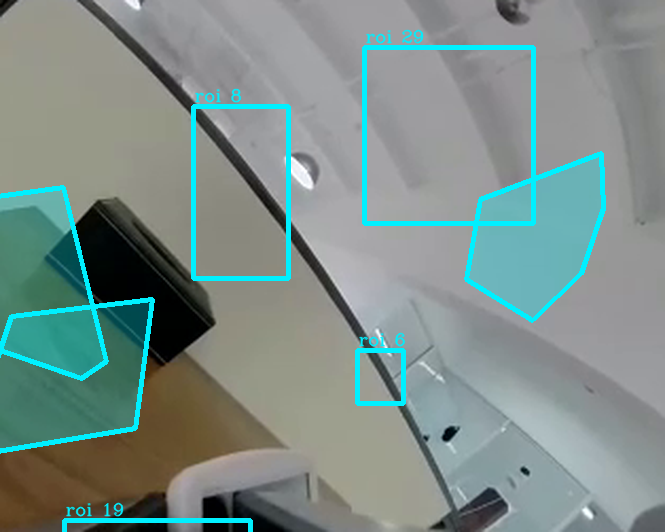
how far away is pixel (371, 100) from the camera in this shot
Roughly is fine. ~3.9 metres.
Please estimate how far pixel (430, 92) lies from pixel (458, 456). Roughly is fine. ~4.3 metres.
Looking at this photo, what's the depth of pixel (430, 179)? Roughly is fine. ~4.2 metres.
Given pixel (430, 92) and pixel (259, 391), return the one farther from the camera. Pixel (430, 92).
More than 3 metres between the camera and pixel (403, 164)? Yes.
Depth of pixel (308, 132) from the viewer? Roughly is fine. ~4.6 metres.
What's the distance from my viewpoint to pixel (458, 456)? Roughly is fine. ~4.0 metres.
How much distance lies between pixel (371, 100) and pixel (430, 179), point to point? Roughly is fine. ~1.2 metres.
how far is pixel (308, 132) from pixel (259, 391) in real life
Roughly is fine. ~4.5 metres.
